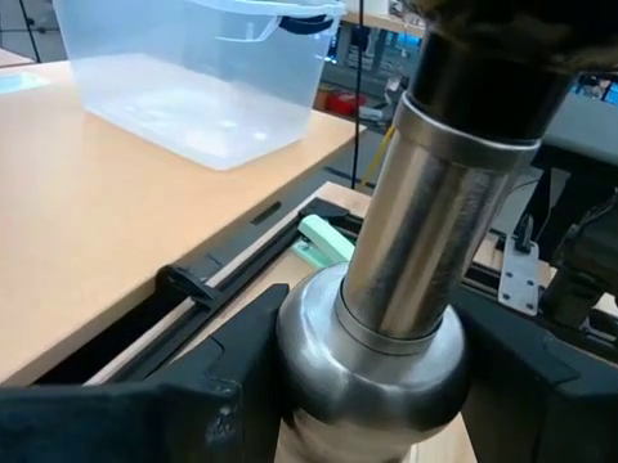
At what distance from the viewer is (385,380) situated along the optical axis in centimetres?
8.0

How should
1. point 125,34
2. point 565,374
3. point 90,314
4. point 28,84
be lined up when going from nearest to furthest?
point 565,374 < point 90,314 < point 125,34 < point 28,84

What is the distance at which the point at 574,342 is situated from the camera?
0.499 metres

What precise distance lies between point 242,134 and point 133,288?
32.2 centimetres

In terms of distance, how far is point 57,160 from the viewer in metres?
0.651

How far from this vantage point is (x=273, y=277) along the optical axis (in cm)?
53.9

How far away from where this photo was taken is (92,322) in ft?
1.371

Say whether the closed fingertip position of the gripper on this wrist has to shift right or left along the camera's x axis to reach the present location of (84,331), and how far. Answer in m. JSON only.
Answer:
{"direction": "left", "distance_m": 0.233}

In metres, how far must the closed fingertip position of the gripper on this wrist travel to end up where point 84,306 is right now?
0.405

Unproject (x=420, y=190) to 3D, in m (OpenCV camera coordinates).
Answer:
(0.018, -0.006, 0.066)

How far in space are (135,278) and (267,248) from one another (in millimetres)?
172

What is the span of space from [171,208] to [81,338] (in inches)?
8.72

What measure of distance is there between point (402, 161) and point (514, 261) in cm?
58.9

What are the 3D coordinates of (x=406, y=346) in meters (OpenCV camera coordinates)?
(0.019, 0.023, 0.082)

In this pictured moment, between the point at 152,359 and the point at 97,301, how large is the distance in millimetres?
88

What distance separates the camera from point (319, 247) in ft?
1.768

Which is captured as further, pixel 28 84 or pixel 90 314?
pixel 28 84

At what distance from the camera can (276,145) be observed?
77.5cm

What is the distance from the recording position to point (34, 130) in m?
0.723

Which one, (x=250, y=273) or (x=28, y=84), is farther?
(x=28, y=84)

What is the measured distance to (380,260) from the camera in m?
0.075

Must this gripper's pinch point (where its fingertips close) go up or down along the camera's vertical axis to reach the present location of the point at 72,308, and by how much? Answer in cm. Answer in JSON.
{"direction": "down", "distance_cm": 5.7}

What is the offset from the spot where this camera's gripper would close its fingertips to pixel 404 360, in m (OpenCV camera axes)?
(0.003, 0.006, -0.026)

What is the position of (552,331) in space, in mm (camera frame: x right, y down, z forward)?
(307, 125, 504)

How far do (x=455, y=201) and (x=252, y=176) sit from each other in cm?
64.3

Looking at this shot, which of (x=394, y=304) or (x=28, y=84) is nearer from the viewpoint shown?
(x=394, y=304)

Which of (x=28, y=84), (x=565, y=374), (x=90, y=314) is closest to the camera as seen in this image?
(x=565, y=374)
